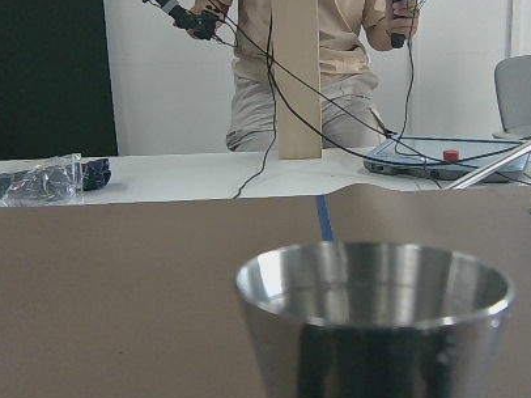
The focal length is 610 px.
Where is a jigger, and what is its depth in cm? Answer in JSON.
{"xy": [372, 367], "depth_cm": 19.1}
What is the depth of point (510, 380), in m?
0.344
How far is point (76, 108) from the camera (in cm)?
244.2
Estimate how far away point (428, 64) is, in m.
2.626
